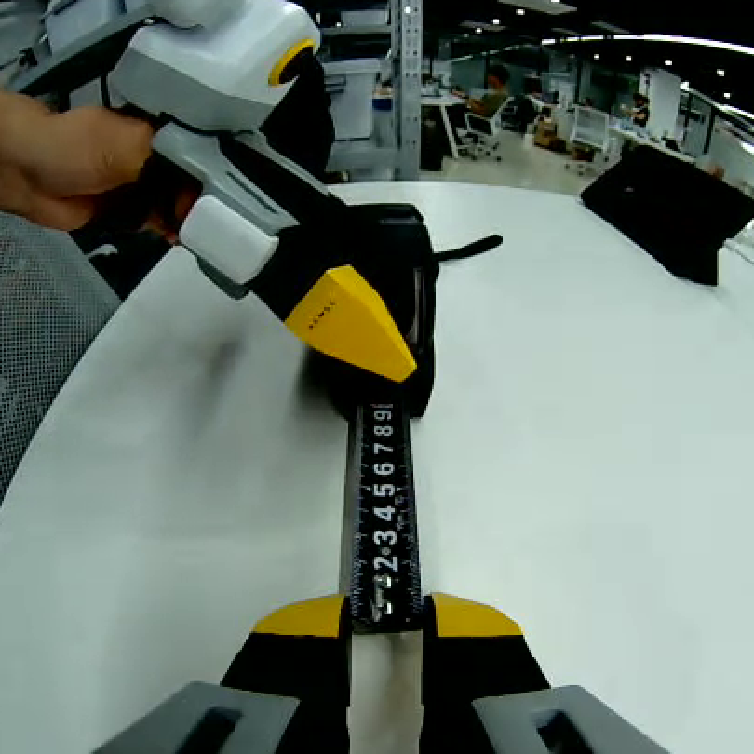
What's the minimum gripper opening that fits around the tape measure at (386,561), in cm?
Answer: 2cm
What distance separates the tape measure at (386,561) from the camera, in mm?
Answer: It's 118mm away.
